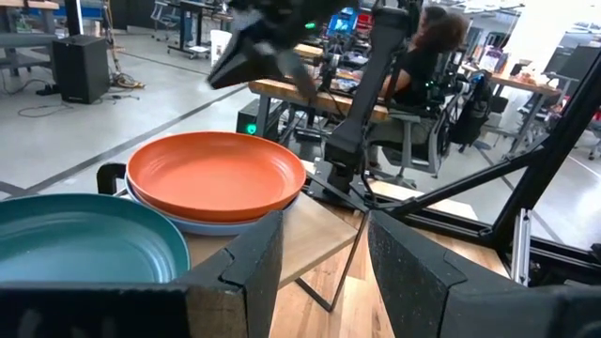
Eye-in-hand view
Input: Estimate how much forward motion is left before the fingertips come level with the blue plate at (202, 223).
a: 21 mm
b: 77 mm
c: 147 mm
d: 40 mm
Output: c: 147 mm
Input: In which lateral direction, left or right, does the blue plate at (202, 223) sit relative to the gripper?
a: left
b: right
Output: a: left
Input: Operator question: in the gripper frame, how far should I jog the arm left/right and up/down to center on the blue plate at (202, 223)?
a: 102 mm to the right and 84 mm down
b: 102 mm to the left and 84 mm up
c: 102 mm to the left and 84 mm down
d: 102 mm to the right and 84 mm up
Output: c: 102 mm to the left and 84 mm down
